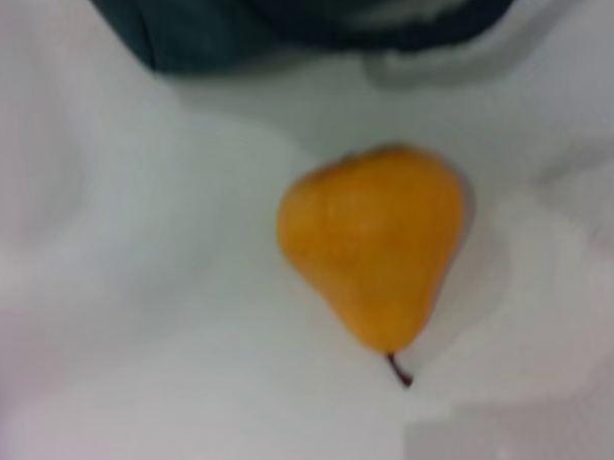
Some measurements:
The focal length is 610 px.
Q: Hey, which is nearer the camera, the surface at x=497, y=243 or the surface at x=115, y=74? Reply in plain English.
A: The surface at x=497, y=243 is closer to the camera.
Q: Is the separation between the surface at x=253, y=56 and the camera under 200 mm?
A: no
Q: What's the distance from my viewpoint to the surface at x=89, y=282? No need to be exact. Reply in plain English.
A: About 308 mm.
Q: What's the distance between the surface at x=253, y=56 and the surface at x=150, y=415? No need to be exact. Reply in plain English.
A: Estimated: 181 mm.
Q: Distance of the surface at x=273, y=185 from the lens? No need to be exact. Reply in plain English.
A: Maybe 302 mm.
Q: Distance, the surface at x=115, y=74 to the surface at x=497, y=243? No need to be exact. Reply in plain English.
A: Close to 211 mm.
